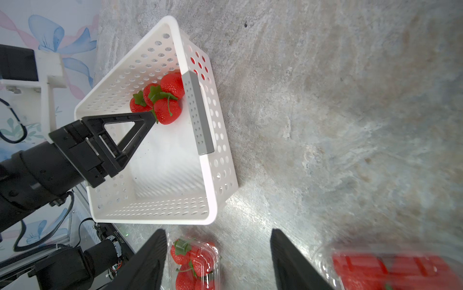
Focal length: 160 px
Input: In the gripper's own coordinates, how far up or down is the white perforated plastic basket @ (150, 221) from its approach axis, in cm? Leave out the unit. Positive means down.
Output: 8.8
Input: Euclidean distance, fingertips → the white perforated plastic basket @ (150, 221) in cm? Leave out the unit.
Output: 15.3
